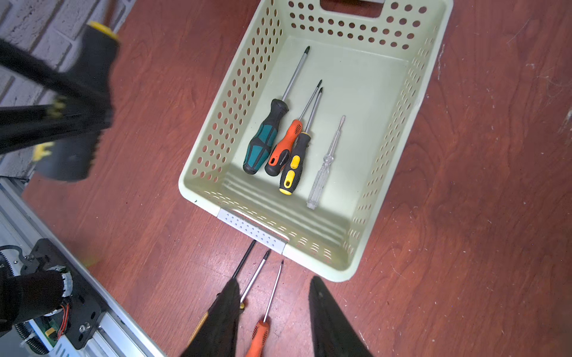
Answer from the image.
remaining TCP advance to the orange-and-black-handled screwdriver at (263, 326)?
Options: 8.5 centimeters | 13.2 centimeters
8.5 centimeters
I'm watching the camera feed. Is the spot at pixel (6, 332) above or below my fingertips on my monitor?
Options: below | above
below
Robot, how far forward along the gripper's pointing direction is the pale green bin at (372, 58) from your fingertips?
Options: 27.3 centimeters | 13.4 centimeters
27.3 centimeters
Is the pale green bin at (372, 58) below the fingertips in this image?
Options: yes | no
no
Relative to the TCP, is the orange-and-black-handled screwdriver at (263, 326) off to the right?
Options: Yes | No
No
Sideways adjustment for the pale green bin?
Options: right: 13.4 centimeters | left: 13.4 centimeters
right: 13.4 centimeters
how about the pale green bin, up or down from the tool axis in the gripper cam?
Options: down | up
up
